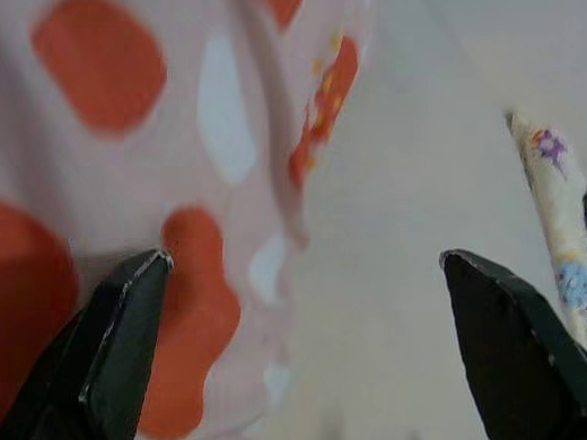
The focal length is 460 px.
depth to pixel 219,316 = 14.5 centimeters
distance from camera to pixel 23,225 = 9.1 centimeters
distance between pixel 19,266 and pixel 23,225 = 0.9 centimeters
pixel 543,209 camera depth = 94.9 centimeters
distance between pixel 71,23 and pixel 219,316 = 9.1 centimeters
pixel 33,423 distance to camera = 6.2 centimeters
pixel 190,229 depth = 13.0 centimeters
